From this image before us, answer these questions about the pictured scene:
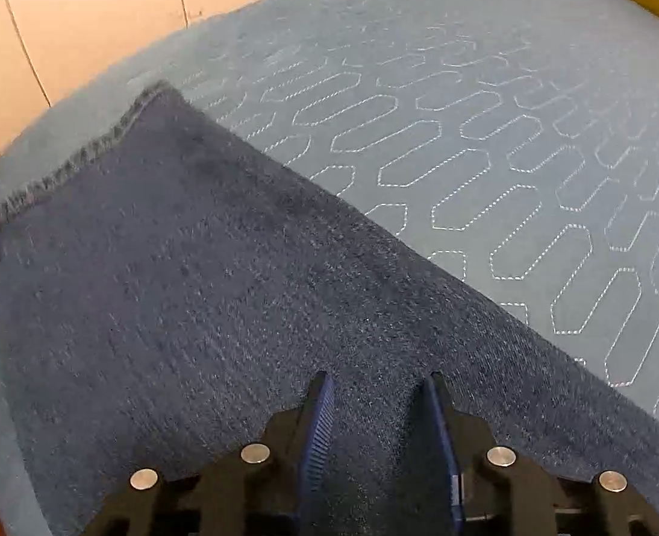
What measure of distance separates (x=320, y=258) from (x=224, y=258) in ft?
0.128

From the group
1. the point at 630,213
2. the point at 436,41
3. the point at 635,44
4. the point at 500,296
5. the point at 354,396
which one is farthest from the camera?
the point at 635,44

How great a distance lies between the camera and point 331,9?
307 millimetres

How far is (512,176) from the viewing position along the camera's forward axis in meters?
0.168

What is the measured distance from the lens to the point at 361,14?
296 millimetres

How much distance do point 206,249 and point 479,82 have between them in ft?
0.675

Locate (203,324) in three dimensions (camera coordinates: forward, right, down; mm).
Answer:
(129, -46, 20)

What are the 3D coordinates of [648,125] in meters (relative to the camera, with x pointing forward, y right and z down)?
(0.209, 0.264, -0.131)

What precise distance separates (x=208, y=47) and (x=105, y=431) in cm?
30.3

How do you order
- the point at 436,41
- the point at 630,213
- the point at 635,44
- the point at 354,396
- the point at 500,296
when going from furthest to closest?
the point at 635,44 → the point at 436,41 → the point at 630,213 → the point at 500,296 → the point at 354,396

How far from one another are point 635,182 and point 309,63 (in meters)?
0.236

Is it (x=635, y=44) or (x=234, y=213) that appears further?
(x=635, y=44)

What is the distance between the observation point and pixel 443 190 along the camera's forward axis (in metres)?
0.163

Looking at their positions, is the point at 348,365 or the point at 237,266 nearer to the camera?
the point at 348,365

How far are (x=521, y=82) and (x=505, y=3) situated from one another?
24.7 centimetres

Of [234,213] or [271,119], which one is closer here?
[234,213]

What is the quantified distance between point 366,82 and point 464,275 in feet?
0.489

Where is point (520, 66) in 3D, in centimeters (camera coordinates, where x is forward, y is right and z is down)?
(23.8, 14.7, -16.7)

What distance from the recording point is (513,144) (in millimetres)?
183

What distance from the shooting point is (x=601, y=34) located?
13.09 inches

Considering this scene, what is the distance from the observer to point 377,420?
10.7cm

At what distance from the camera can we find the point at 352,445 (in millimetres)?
103

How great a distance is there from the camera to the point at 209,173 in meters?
0.175
